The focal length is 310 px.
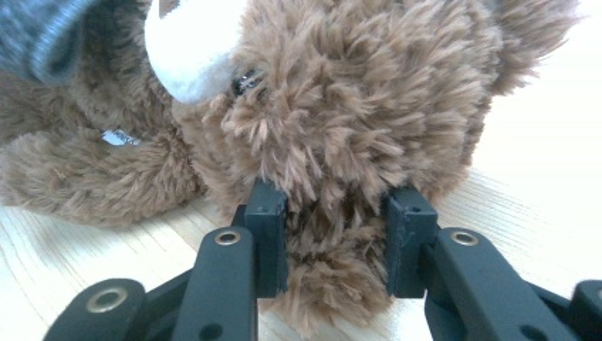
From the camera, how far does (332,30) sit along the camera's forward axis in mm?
76

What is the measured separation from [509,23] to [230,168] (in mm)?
91

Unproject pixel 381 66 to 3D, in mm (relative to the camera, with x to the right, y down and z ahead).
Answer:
(20, -26, 77)

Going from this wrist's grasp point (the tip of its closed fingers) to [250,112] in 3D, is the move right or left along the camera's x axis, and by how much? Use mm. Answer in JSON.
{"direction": "left", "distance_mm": 22}

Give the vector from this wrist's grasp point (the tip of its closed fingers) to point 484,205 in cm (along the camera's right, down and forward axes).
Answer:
(7.7, 1.0, 3.0)

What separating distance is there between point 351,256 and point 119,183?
0.124 m

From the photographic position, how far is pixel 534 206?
0.449 ft

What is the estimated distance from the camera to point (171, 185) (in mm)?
163

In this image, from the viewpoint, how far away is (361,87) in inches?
3.13

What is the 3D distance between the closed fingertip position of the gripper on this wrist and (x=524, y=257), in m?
0.087

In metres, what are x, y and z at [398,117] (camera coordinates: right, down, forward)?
(0.026, -0.014, 0.081)

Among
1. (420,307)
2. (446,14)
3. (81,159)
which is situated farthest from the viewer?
(81,159)

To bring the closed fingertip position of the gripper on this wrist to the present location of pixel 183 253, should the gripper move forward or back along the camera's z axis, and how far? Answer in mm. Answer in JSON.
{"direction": "forward", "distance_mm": 46}

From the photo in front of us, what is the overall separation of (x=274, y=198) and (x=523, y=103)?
0.179 meters

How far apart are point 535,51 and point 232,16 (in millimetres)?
87

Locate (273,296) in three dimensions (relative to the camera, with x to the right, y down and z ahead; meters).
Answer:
(-0.007, 0.033, 0.080)

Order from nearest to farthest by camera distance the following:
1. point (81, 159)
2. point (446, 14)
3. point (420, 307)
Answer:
1. point (446, 14)
2. point (420, 307)
3. point (81, 159)

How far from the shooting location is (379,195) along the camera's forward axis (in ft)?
0.280

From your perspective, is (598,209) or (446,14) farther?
(598,209)

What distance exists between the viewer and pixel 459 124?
8.3 centimetres

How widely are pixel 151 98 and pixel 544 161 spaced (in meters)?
0.196

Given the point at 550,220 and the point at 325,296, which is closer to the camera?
the point at 325,296

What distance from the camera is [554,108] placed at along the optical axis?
174mm

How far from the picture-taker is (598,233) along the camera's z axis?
0.124m

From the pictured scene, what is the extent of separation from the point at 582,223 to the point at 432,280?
0.336 ft

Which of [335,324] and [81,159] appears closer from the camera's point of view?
[335,324]

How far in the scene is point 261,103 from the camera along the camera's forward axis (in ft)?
0.273
